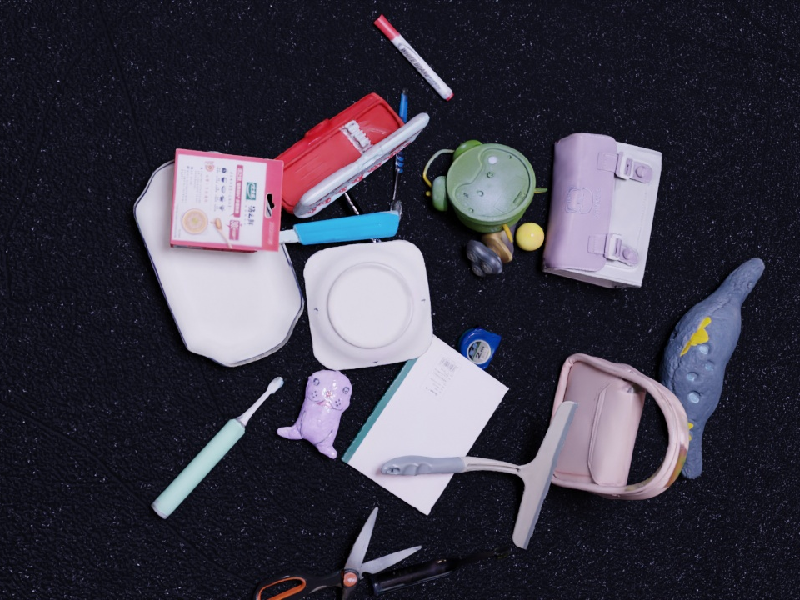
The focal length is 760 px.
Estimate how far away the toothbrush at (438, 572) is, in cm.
105.5
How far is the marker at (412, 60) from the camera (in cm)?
104.6
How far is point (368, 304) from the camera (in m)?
0.983
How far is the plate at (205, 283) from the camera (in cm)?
95.6
